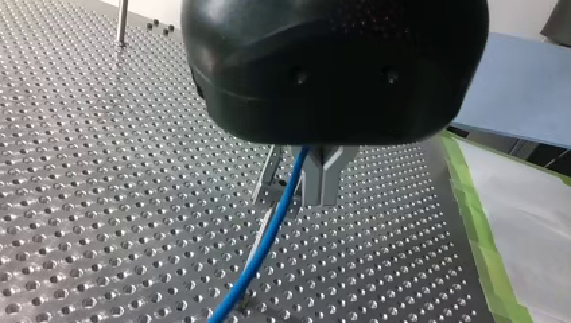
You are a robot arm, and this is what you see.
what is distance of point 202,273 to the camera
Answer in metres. 0.340
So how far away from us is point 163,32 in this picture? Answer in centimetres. 73.7
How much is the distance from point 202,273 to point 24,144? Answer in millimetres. 222
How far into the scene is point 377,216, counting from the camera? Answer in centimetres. 49.1
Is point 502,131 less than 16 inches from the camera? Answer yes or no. no
